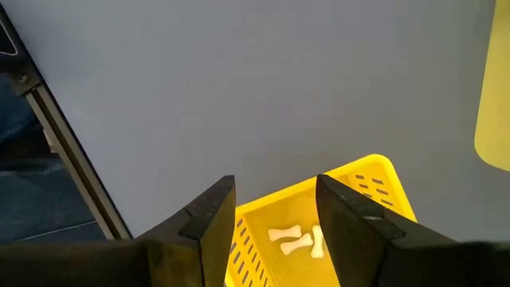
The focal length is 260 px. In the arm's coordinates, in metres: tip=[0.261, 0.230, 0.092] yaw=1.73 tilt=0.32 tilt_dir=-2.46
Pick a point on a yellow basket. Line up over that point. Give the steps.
Yellow basket: pixel (260, 267)
Going straight down, the gripper lands at: (288, 157)
Offset right in the image ~ -0.020 m
Offset up in the image ~ -0.084 m
Image right, in the arm's axes = (cos(yaw), sin(yaw)) = (cos(1.73), sin(1.73)) = (-0.159, 0.987)
Image up, in the arm's axes = (-sin(yaw), cos(yaw)) = (-0.987, -0.159)
Move = offset right * image right + offset up * image up = -0.020 * (-0.159, 0.987) + (-0.084) * (-0.987, -0.159) = (0.086, -0.006) m
New position = tip + move = (0.261, 0.230) + (0.086, -0.006) = (0.347, 0.224) m
Distance to move = sqrt(0.086**2 + (-0.006)**2) = 0.086 m
Lined up before the move (within 0.02 m)? 0.086 >= 0.02, so no
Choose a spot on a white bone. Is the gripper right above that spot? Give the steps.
White bone: pixel (305, 241)
Going straight down, the gripper lands at: (288, 157)
Offset right in the image ~ 0.014 m
Offset up in the image ~ -0.065 m
Image right, in the arm's axes = (cos(yaw), sin(yaw)) = (cos(1.73), sin(1.73)) = (-0.159, 0.987)
Image up, in the arm's axes = (-sin(yaw), cos(yaw)) = (-0.987, -0.159)
Move = offset right * image right + offset up * image up = 0.014 * (-0.159, 0.987) + (-0.065) * (-0.987, -0.159) = (0.062, 0.024) m
New position = tip + move = (0.261, 0.230) + (0.062, 0.024) = (0.323, 0.254) m
Distance to move = sqrt(0.062**2 + 0.024**2) = 0.066 m
Lined up (within 0.02 m)? 0.066 >= 0.02, so no
